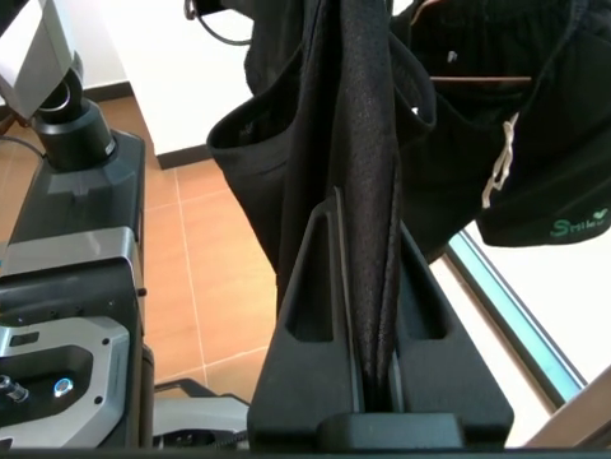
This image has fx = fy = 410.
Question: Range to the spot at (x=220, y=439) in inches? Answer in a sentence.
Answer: From the look of it, the spot at (x=220, y=439) is 36.5 in from the camera.

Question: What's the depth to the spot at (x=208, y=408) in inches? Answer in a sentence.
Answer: The spot at (x=208, y=408) lies at roughly 38.4 in from the camera.

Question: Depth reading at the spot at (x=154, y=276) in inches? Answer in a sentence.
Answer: The image puts the spot at (x=154, y=276) at a depth of 61.3 in.

